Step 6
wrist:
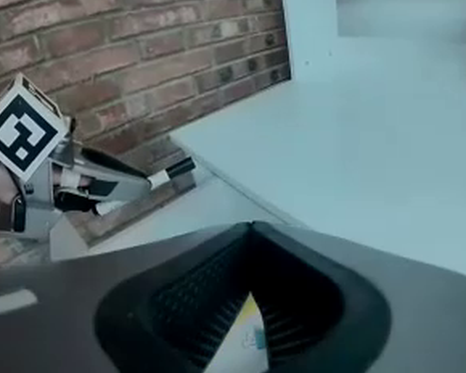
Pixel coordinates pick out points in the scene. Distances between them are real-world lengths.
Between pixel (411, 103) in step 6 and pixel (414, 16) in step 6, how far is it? 38 cm.
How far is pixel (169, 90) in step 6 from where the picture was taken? 53 cm.
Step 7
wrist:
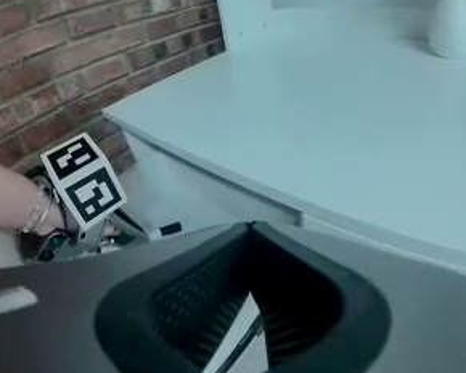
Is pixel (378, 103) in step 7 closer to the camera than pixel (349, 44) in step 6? Yes.
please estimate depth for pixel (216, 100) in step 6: 62 cm.
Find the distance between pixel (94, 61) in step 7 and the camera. 45 cm.
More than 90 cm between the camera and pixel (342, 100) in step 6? No.
